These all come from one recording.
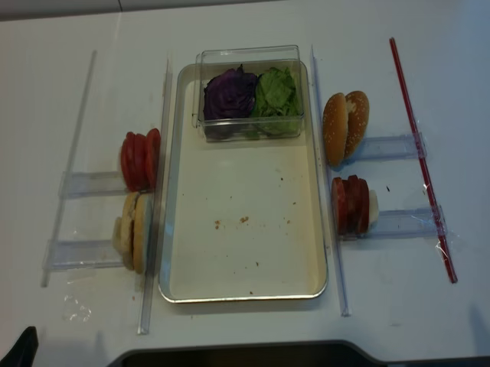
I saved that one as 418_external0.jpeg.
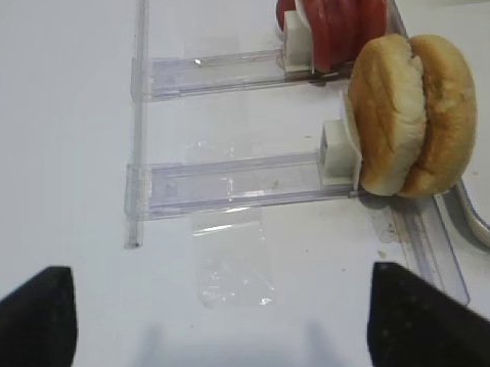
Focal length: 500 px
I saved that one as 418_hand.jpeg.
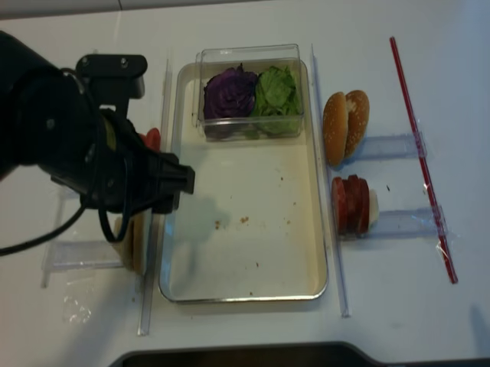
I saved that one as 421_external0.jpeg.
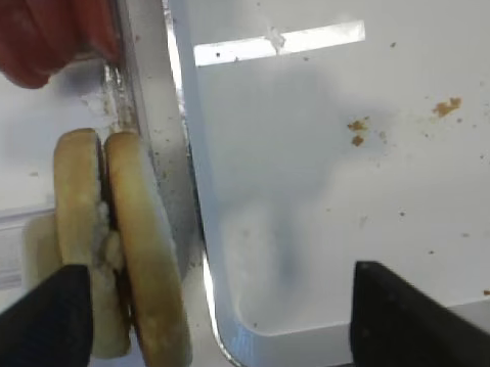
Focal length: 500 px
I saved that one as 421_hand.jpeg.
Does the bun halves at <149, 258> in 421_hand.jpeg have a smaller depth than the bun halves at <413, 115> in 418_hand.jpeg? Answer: yes
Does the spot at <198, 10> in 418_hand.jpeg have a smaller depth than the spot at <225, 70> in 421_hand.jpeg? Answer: no
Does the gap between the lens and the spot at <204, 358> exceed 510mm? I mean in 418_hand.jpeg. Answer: no
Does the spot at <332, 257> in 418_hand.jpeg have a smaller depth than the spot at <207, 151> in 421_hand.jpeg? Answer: no
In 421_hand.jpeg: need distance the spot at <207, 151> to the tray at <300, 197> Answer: 50mm
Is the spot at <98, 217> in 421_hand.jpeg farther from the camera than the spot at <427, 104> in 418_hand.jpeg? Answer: no
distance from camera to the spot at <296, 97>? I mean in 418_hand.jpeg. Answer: 367mm
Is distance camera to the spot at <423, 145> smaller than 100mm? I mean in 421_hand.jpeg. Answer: no
